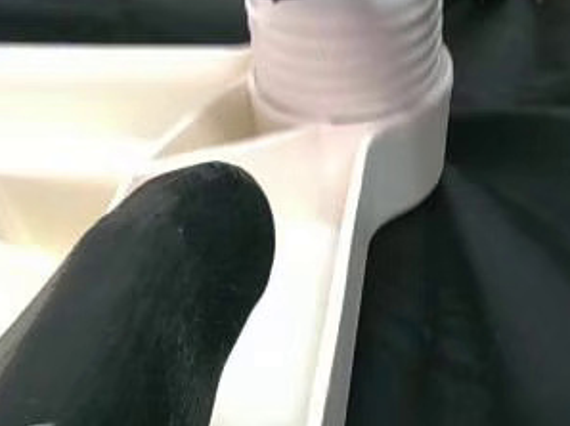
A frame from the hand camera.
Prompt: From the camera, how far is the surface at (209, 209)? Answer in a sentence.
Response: Looking through the camera, the surface at (209, 209) is about 8.8 cm away.

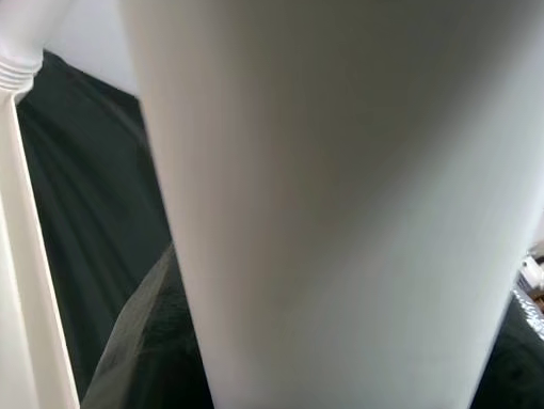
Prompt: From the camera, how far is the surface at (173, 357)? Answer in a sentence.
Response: Looking through the camera, the surface at (173, 357) is about 6.2 cm away.

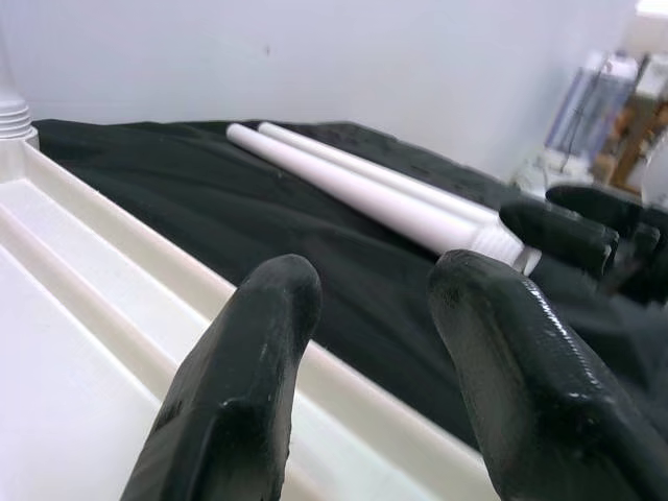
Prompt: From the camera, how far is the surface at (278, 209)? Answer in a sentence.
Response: Looking through the camera, the surface at (278, 209) is about 38.6 cm away.

